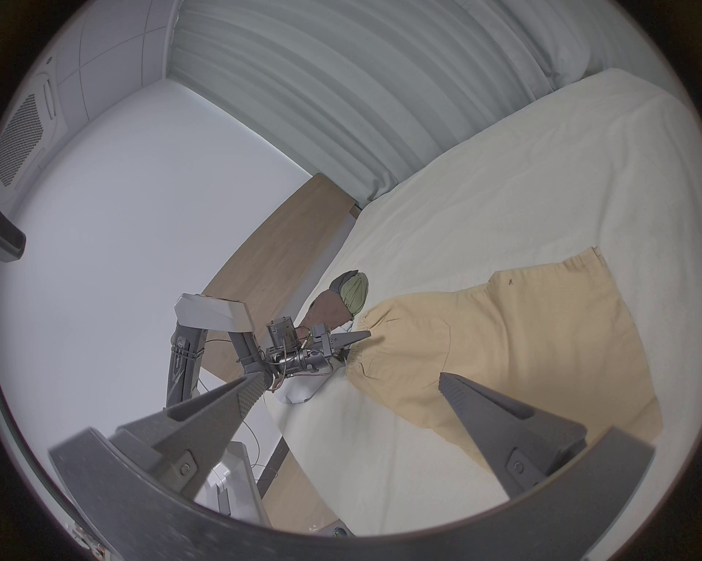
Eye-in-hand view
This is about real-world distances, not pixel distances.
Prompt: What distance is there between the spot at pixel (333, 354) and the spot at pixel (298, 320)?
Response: 62.2 cm

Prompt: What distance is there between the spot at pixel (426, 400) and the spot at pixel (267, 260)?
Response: 103.1 cm

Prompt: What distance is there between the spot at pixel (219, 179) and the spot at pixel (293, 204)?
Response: 54.1 cm

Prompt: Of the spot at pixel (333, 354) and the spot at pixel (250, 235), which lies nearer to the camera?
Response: The spot at pixel (333, 354)

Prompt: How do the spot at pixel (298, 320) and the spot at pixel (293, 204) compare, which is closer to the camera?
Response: The spot at pixel (298, 320)

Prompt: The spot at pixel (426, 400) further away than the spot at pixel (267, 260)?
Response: No

